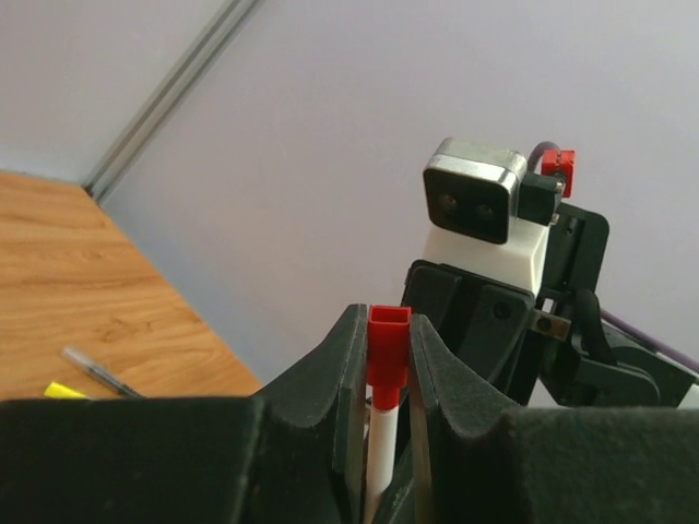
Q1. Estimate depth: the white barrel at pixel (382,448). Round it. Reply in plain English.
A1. The estimated depth of the white barrel at pixel (382,448) from the camera is 15 cm.

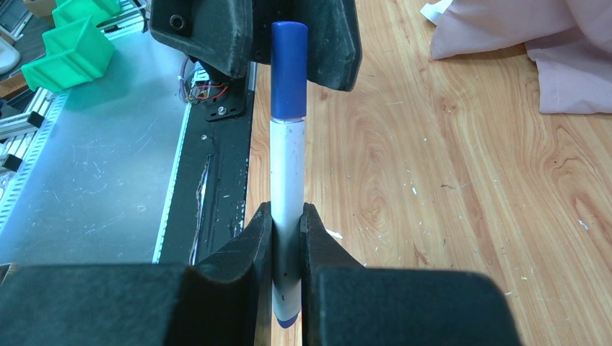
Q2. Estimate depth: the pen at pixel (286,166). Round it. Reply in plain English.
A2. The estimated depth of the pen at pixel (286,166) from the camera is 11 cm.

